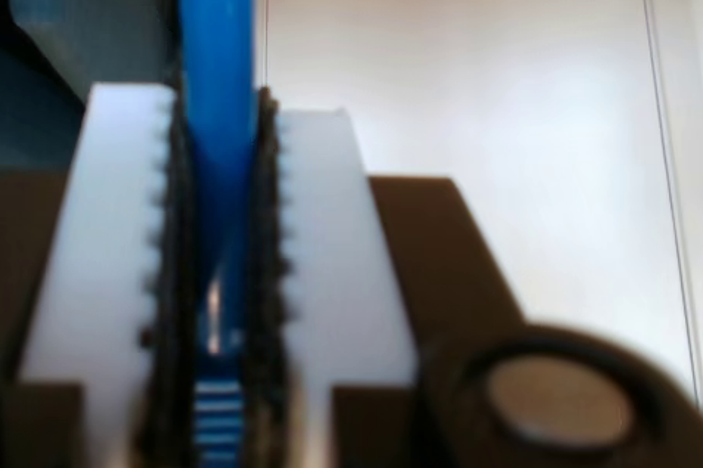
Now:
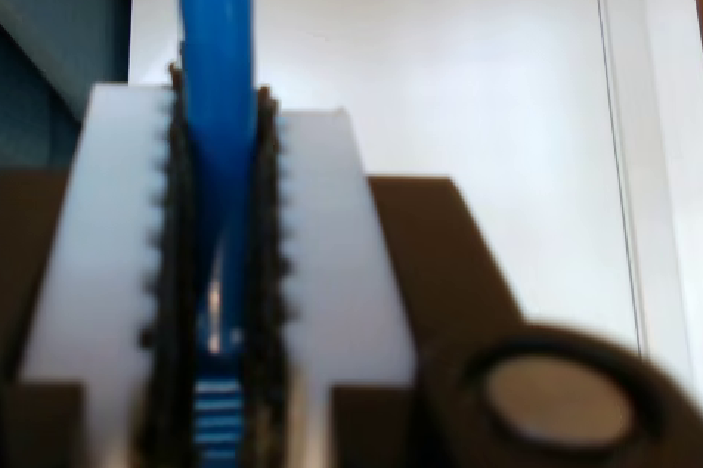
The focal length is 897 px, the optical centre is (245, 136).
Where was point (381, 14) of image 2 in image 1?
[430, 60]
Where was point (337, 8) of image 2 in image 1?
[385, 54]
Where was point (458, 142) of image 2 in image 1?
[508, 188]
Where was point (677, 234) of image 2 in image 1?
out of view
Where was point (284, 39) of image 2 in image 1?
[333, 85]
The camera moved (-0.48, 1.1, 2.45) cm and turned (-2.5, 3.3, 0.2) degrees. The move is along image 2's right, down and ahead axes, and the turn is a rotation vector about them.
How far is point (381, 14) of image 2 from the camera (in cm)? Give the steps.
Match in image 1: (430, 60)
Lens distortion: small
Corrected for the turn = (430, 60) rotated by (2.5, -3.3, -0.2) degrees = (377, 21)
Parallax in y = 21 - 14 = 7 px, too small to triangulate
Depth ≈ 168.4 cm
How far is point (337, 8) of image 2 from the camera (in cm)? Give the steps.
Match in image 1: (385, 54)
Lens distortion: small
Corrected for the turn = (385, 54) rotated by (2.5, -3.3, -0.2) degrees = (333, 15)
Parallax in y = 15 - 8 = 7 px, too small to triangulate
Depth ≈ 171.2 cm
